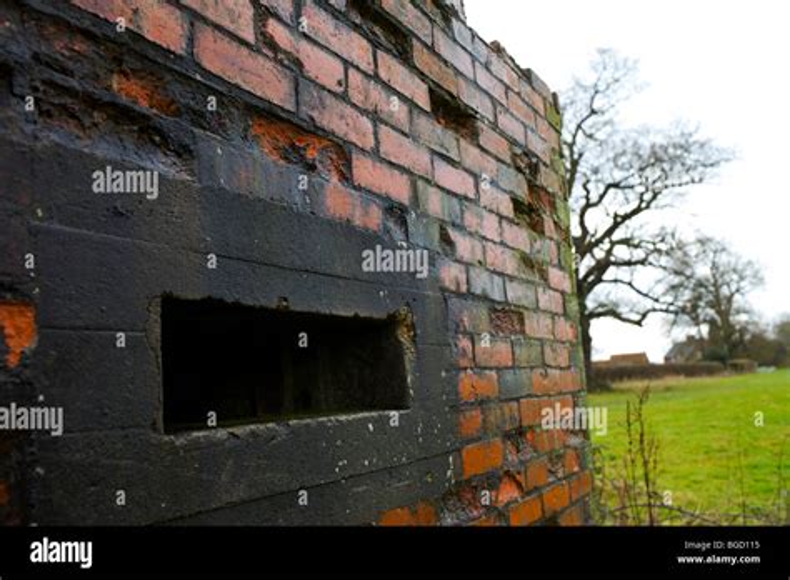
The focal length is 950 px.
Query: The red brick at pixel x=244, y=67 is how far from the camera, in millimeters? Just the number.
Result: 1388
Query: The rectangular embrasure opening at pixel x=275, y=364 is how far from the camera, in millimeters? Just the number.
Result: 1640
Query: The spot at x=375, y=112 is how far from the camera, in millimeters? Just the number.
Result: 1635
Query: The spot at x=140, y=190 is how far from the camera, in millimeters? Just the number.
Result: 1230
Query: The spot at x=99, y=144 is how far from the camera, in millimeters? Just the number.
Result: 1214
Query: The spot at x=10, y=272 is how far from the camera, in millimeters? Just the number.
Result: 1116
